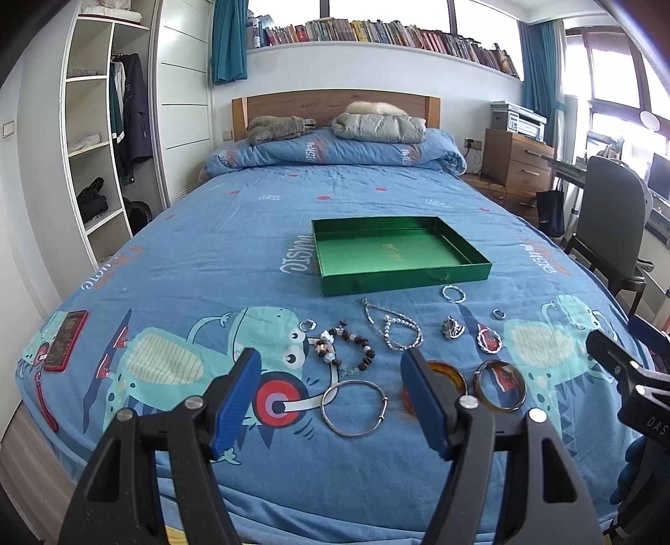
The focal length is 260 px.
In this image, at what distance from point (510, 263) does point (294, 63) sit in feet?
6.365

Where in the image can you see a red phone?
(65, 339)

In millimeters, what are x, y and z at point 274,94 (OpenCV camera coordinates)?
(-420, -1379, 1489)

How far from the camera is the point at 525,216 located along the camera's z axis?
1567mm

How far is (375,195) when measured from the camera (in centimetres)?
82.2

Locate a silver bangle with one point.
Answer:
[356,382]

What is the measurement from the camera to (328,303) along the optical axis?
1.201 feet

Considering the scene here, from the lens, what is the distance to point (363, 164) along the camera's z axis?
4.357 feet

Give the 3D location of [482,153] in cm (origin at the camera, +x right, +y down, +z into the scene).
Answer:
(126.3, -107.9, 169.1)

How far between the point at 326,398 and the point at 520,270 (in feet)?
1.519

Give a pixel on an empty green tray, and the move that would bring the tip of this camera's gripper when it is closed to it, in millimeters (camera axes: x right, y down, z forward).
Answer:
[402, 278], offset (106, -41, 245)

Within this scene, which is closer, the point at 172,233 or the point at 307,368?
the point at 307,368

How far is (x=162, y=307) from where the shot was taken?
0.364 m

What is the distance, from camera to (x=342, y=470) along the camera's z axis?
0.189 meters

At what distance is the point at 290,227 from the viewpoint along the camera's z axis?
1.938ft

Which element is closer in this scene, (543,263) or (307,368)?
(307,368)

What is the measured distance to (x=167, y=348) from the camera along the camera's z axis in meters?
0.298

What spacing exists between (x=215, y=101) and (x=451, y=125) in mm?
1884

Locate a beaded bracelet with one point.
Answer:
(369,356)

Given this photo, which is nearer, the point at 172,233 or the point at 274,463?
the point at 274,463

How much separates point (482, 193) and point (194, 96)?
7.169 feet
